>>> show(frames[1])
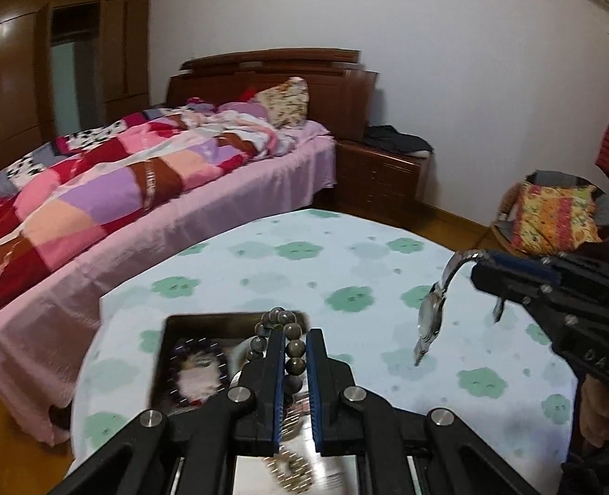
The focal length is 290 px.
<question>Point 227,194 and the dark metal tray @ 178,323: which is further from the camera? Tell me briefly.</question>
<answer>I'd go with point 227,194.</answer>
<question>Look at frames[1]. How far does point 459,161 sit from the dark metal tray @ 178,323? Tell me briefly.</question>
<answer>My estimate is 1.91 meters.</answer>
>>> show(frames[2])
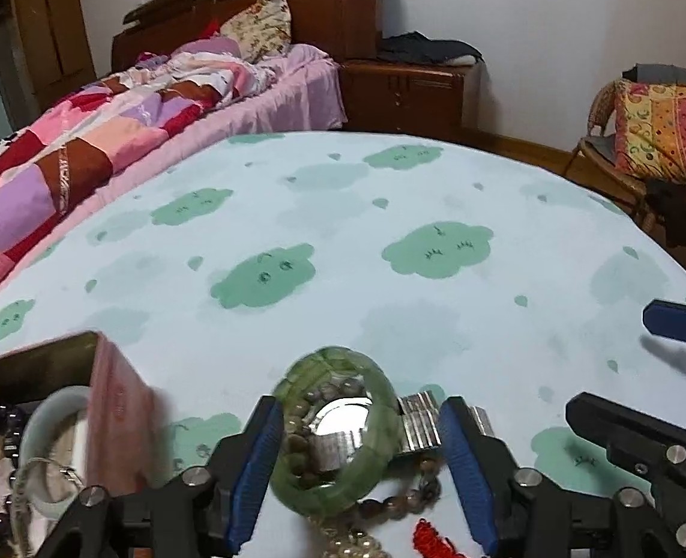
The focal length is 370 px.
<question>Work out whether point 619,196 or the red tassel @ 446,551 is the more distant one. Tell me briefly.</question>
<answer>Point 619,196, I'd say.</answer>
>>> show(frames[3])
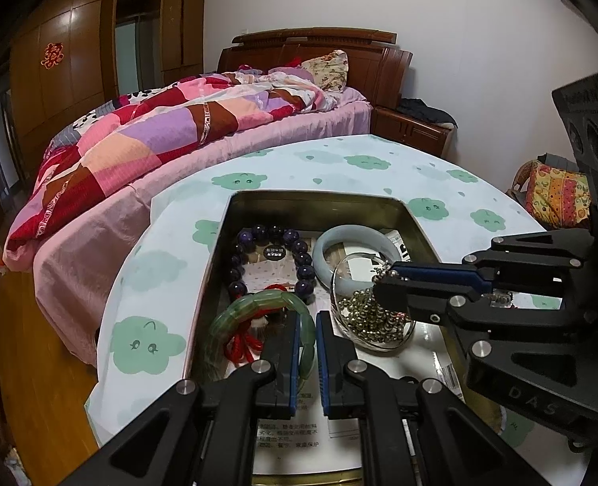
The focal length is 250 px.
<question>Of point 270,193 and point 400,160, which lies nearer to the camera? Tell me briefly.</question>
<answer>It's point 270,193.</answer>
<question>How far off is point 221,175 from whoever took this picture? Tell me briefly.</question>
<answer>0.29 meters or so.</answer>
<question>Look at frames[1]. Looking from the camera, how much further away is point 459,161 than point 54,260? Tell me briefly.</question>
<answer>Estimated 1.10 meters.</answer>
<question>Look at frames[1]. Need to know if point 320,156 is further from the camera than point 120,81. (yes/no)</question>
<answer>No</answer>
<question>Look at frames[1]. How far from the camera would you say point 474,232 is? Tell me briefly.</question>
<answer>1.78 meters, roughly.</answer>
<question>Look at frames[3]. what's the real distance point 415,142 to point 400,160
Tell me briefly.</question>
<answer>Approximately 1.25 meters.</answer>
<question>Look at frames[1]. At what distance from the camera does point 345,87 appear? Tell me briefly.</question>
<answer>1.58 meters or so.</answer>
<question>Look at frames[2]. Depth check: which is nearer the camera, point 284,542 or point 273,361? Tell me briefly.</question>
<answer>I'd say point 284,542.</answer>
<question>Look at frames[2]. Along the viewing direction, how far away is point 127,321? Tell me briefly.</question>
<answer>Point 127,321 sits about 0.20 meters away.</answer>
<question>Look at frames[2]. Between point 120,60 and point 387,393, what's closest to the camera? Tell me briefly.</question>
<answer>Point 387,393, it seems.</answer>
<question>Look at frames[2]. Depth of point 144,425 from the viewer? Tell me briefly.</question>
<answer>0.14 meters from the camera.</answer>
